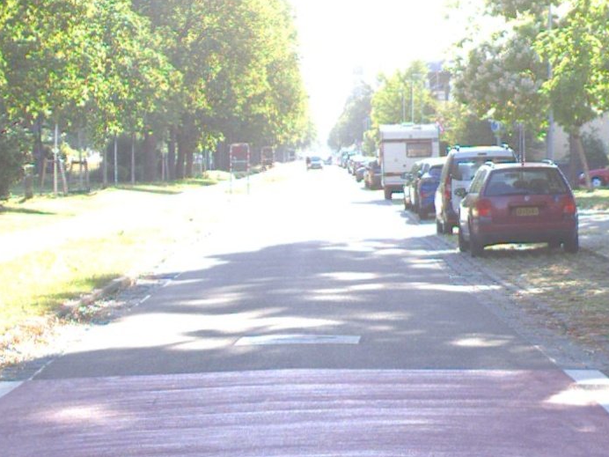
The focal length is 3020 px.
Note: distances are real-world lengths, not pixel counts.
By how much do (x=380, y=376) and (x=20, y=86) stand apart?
58263 mm

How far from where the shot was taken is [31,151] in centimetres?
7471

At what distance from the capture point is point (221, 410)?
18103 millimetres

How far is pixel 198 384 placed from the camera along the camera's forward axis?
20393 mm

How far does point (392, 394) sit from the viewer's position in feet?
62.1

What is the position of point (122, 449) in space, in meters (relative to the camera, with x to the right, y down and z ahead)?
(-0.96, 1.16, 16.02)

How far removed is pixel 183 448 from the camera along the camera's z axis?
15.9 m

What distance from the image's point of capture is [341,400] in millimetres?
18490

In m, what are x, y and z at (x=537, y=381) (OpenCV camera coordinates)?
(1.54, 1.01, 19.99)

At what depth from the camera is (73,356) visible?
2367cm

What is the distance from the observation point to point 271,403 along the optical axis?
18468 millimetres

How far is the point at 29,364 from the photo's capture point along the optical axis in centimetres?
2250

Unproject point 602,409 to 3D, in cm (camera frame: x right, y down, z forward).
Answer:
(174, 106, 1763)
